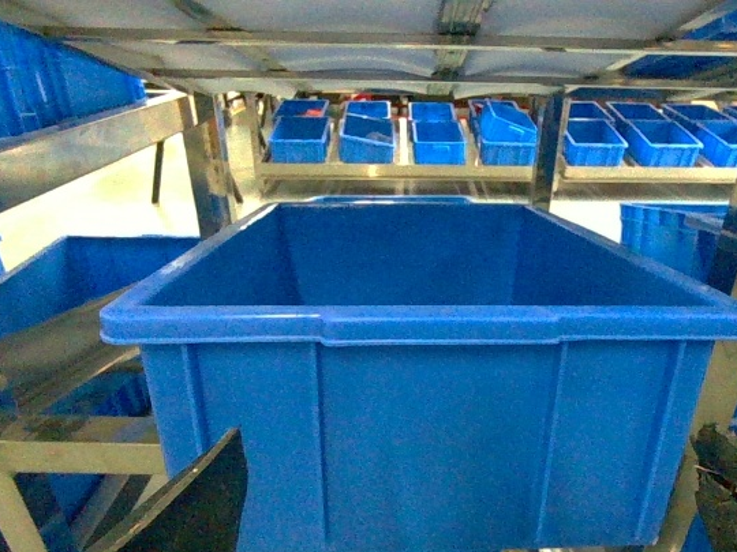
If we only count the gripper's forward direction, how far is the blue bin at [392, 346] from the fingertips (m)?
0.172 m
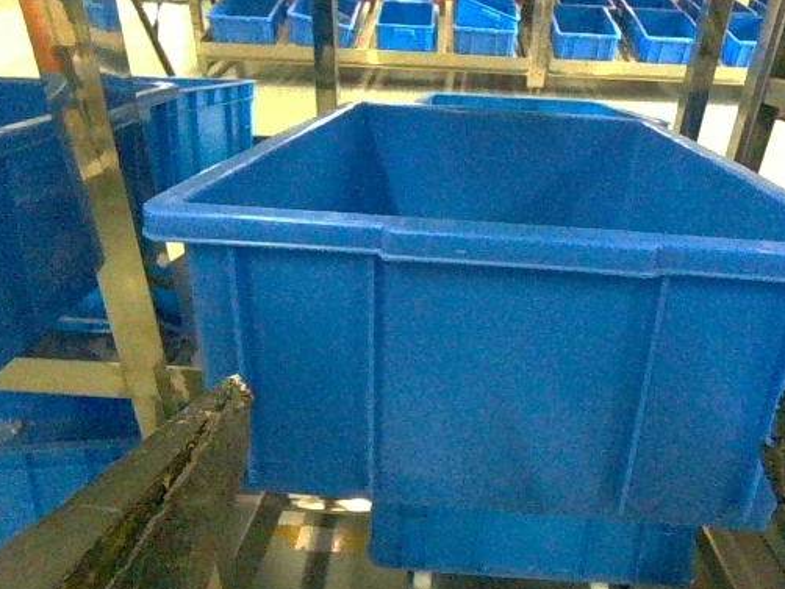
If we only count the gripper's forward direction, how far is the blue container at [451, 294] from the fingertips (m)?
0.169 m
